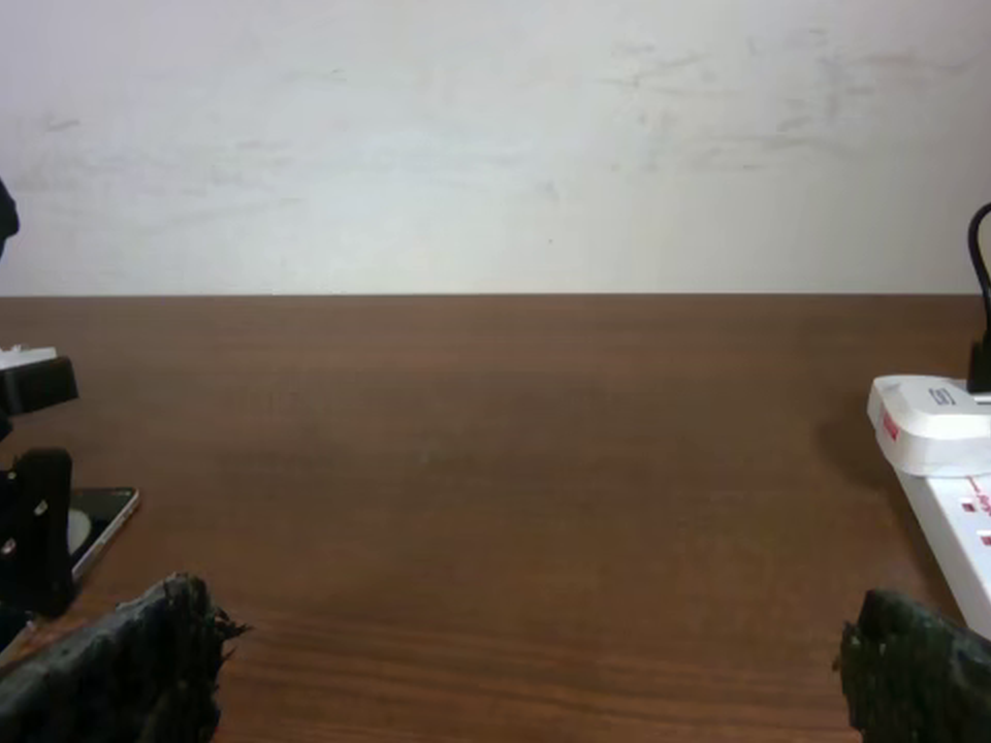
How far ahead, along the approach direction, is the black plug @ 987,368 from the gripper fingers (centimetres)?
23.3 centimetres
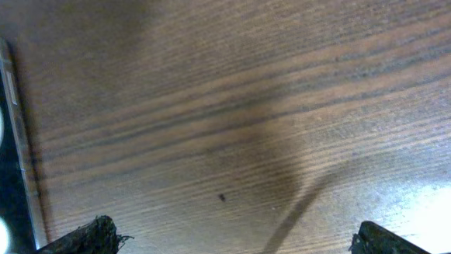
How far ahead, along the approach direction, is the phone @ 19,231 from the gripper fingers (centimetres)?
4.9 centimetres
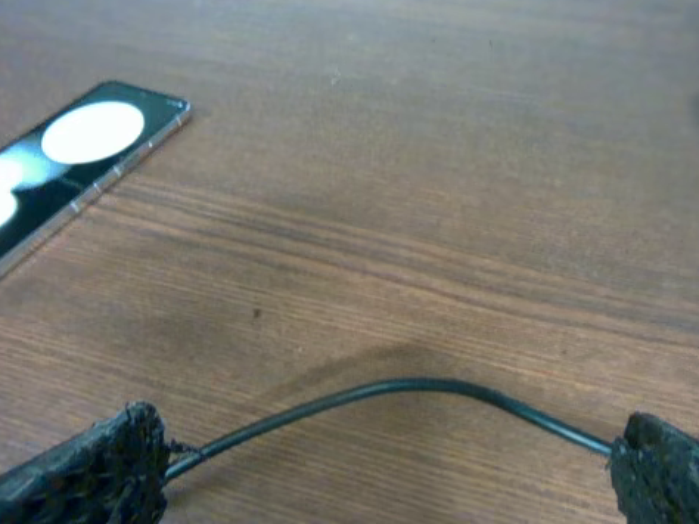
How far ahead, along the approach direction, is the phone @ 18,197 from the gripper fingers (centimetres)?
16.9 centimetres
